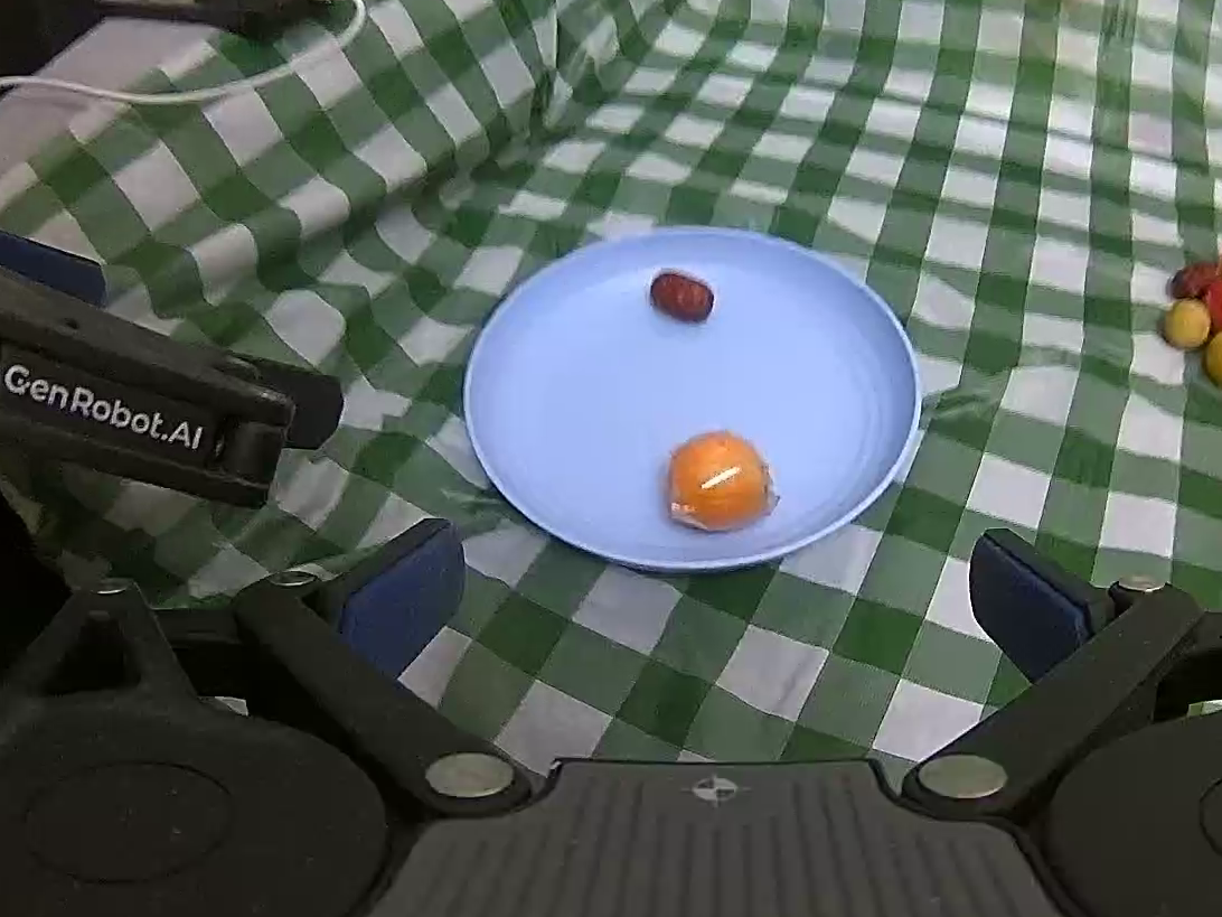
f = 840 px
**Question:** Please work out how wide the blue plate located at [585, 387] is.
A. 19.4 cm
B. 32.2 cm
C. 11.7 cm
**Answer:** A. 19.4 cm

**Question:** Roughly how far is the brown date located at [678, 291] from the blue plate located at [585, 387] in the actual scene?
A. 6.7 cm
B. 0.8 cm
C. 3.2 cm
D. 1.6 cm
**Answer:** A. 6.7 cm

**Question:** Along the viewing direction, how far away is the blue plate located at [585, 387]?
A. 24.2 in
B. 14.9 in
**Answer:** B. 14.9 in

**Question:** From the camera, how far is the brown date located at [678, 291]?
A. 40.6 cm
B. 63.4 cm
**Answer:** A. 40.6 cm

